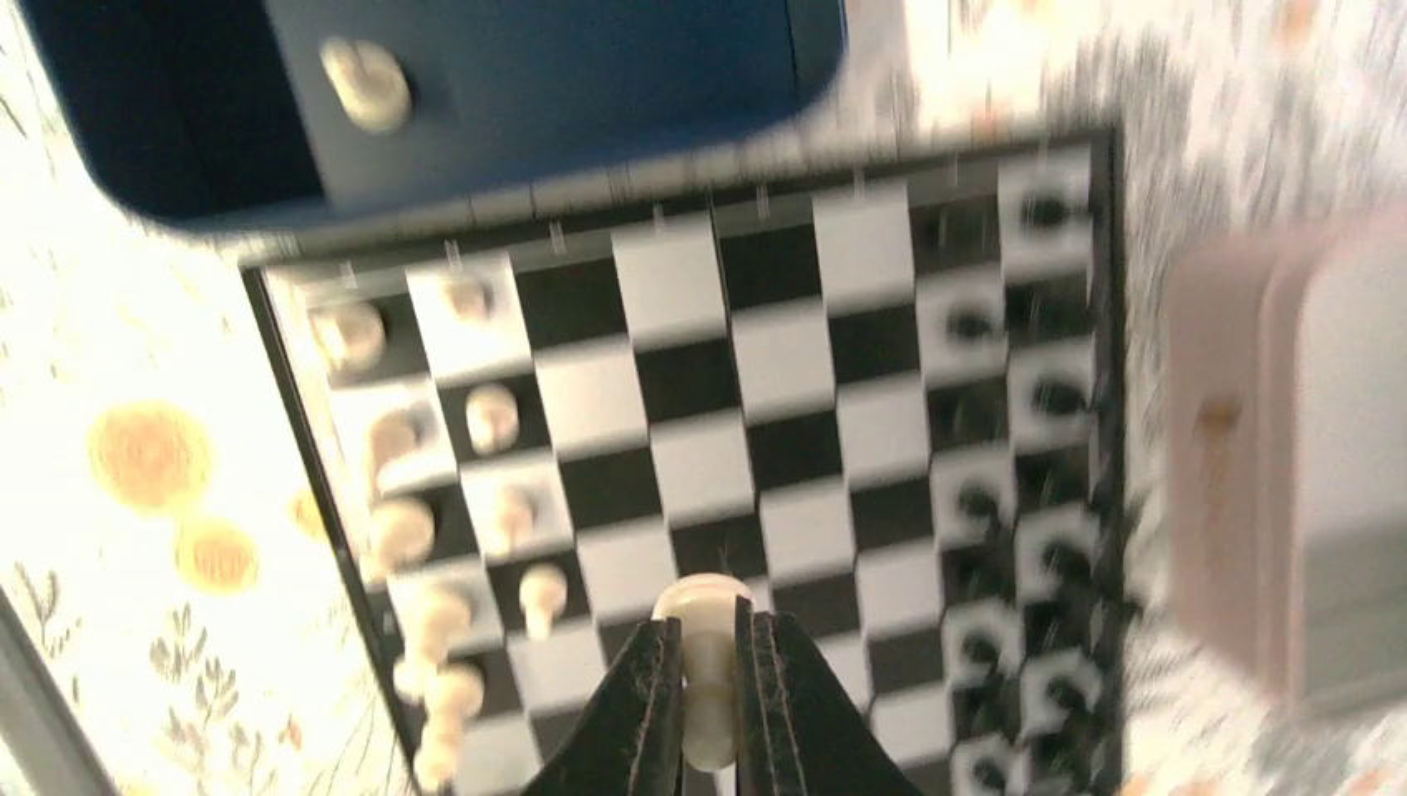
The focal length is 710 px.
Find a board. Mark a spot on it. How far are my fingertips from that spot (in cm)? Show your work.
Where the fingertips would meet: pixel (721, 657), depth ≈ 9.5 cm
Board: pixel (803, 360), depth ≈ 23.8 cm
Forward = object depth − fingertip depth = 23.8 − 9.5 = 14.3 cm
Right of the fingertips ≈ 3.1 cm
Down from the fingertips ≈ -4.8 cm
Straight-line distance = √(forward² + right² + down²) = √(14.3² + 3.1² + (-4.8)²) = 15.4 cm
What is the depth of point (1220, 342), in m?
0.246
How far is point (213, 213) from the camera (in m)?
0.208
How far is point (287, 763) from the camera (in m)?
0.268
